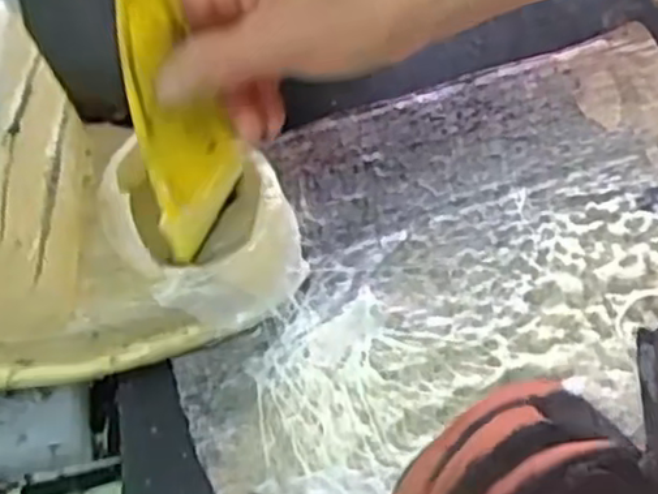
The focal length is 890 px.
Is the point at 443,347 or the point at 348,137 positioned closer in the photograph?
the point at 443,347

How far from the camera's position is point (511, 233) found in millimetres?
400

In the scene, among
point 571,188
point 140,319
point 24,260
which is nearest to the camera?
point 24,260

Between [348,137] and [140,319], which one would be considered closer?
[140,319]

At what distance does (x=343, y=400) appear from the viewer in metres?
0.366

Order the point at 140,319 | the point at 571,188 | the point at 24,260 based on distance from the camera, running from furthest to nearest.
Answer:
the point at 571,188 > the point at 140,319 > the point at 24,260

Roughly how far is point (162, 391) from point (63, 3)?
0.585ft

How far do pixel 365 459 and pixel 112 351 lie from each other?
112 mm

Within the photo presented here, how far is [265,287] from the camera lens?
36.6 centimetres

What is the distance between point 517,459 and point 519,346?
2.24 inches

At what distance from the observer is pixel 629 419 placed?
35.0 centimetres

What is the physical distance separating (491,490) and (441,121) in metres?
0.188

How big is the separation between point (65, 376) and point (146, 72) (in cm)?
13.6

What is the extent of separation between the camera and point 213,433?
36.4 centimetres

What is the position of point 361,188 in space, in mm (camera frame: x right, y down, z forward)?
(15, -28, 421)

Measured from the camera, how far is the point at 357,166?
1.403ft

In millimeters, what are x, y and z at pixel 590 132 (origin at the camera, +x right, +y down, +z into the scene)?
(127, -56, 426)

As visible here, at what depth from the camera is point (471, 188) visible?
1.365 feet

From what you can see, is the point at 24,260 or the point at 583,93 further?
the point at 583,93

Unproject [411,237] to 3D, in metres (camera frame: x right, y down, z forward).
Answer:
(0.037, -0.004, 0.405)

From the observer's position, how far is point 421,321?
1.248 ft

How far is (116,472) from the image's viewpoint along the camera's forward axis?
1.304 ft

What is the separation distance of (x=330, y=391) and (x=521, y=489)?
3.47 inches
